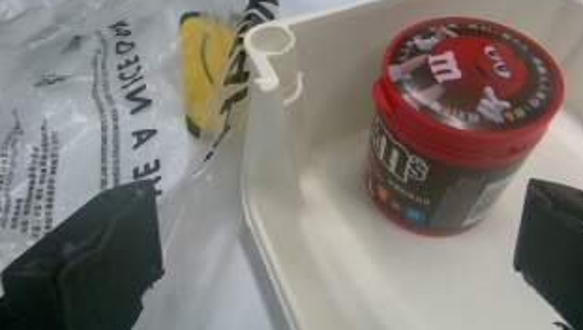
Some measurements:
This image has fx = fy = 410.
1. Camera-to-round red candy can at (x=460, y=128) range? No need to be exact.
That's 13 cm.
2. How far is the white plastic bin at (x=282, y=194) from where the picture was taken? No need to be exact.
That's 18 cm.
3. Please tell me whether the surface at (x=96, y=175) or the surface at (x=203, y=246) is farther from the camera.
My answer is the surface at (x=96, y=175).
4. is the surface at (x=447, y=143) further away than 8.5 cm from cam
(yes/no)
Yes.
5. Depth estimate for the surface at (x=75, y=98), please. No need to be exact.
I'd say 24 cm.
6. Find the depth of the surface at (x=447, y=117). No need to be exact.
Maybe 13 cm.
